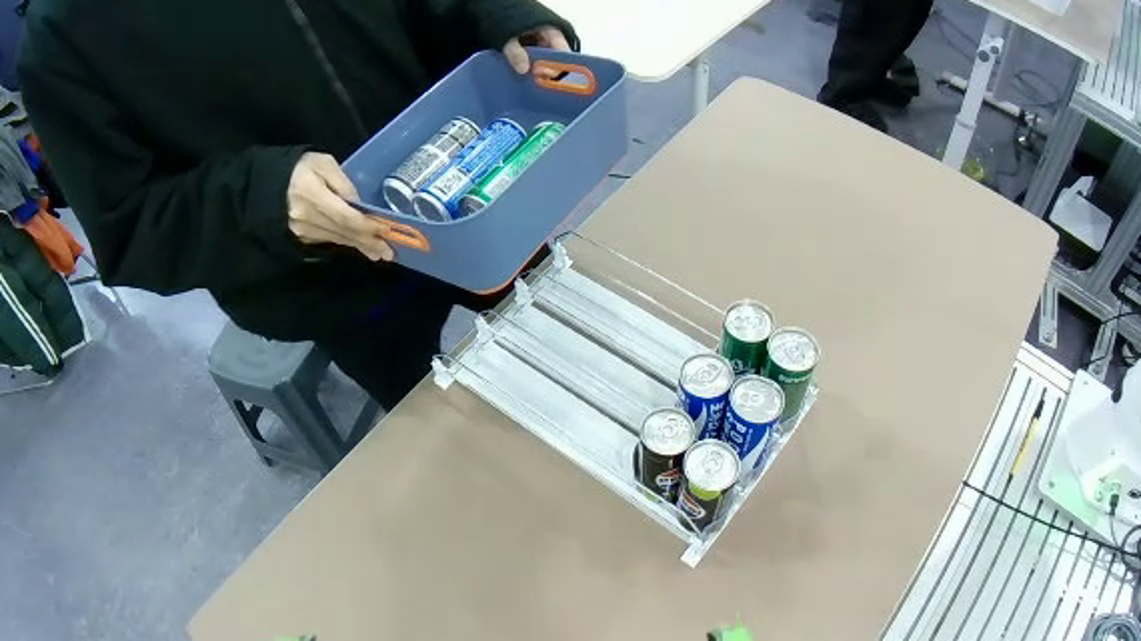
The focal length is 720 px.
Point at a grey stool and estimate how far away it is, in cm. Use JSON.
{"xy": [261, 375], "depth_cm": 151.6}
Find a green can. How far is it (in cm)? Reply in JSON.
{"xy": [789, 347], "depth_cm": 66.1}
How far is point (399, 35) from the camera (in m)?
0.756
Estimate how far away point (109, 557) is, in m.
1.803
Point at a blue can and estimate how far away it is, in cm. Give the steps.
Pixel: (705, 381)
Edge pixels: (679, 391), (728, 400)
Apparent span = sqrt((728 - 679)^2 + (400 - 391)^2) = 50 px
Real span ≈ 4.8 cm
Distance = focal length * real span / apparent span = 720 * 4.8 / 50 = 69.1 cm
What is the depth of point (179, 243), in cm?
68.7
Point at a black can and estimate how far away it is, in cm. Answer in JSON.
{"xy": [665, 437], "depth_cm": 65.2}
